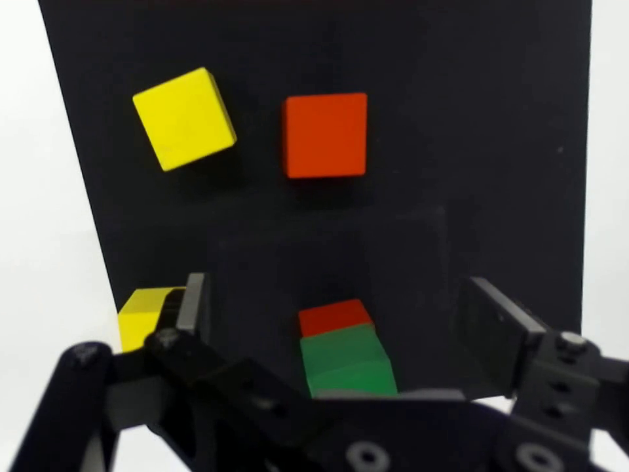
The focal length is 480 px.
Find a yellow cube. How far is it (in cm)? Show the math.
Location: (180, 107)
Opposite edges: (169, 80), (200, 158)
Size in pixels = √((200 - 169)² + (158 - 80)²) = 84 px
Actual size ≈ 5.0 cm
Distance from the camera = focal length · actual size / size in pixels = 480 · 5.0 / 84 = 28.6 cm
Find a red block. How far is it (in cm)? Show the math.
Location: (325, 318)
Opposite edges: (300, 324), (365, 310)
Size in pixels = √((365 - 300)² + (324 - 310)²) = 66 px
Actual size ≈ 4.9 cm
Distance from the camera = focal length · actual size / size in pixels = 480 · 4.9 / 66 = 35.6 cm
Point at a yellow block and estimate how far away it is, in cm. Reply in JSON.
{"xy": [139, 312], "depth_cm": 33.5}
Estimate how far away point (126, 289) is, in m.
0.38
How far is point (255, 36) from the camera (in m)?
0.33
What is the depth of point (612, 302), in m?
0.38
